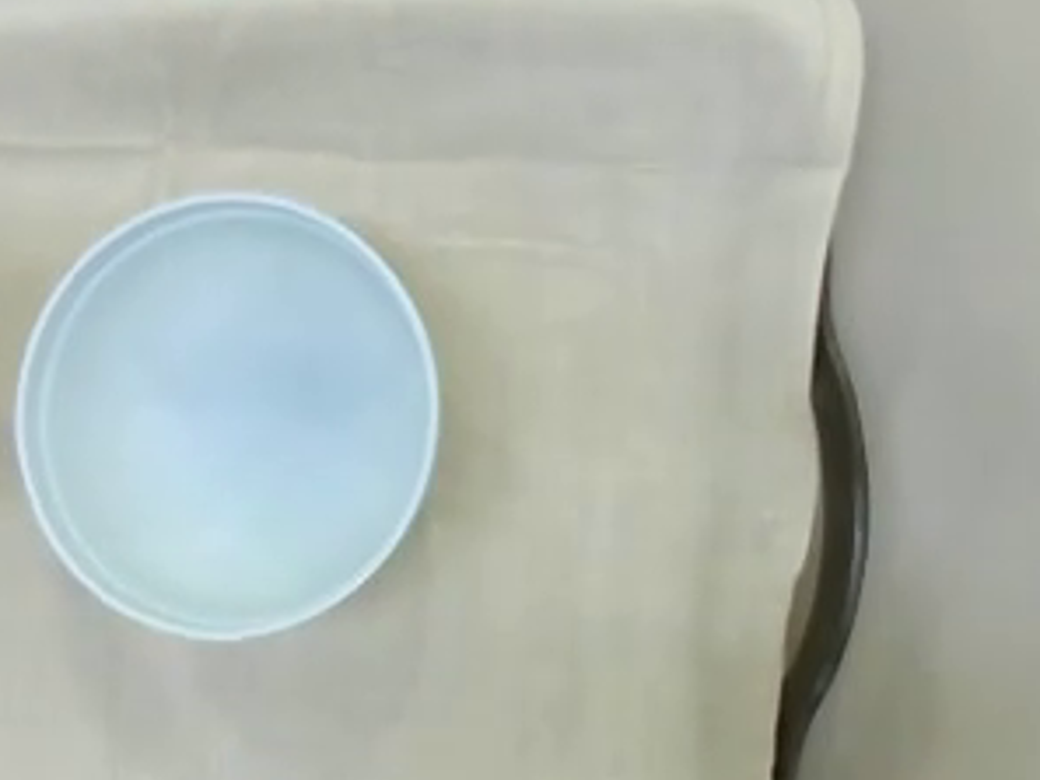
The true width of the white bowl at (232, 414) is 12.1 cm.
